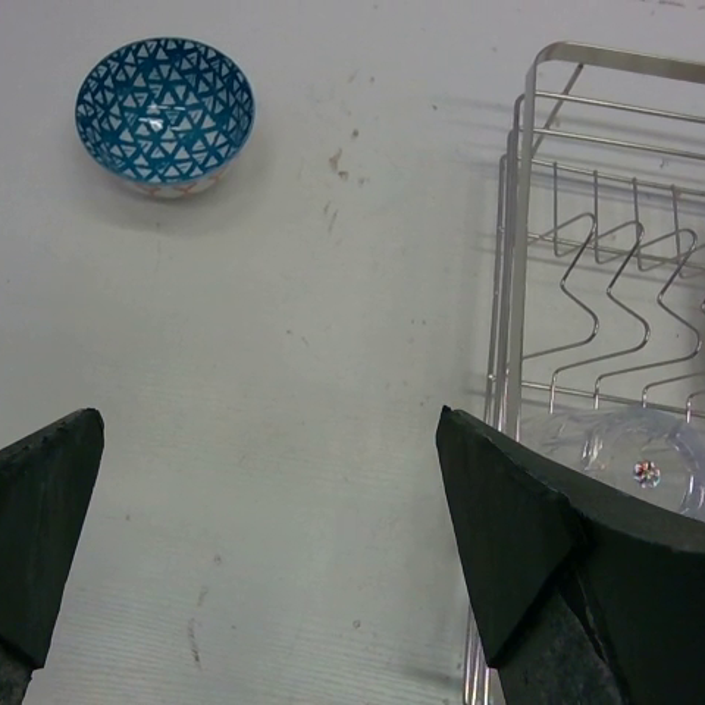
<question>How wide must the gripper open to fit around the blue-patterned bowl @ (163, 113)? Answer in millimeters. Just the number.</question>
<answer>108</answer>
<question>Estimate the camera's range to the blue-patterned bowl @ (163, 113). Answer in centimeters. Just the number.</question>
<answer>42.0</answer>
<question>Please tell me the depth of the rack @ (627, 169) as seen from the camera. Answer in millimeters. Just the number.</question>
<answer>442</answer>
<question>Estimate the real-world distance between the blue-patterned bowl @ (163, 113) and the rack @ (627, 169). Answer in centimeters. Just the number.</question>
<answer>35.9</answer>
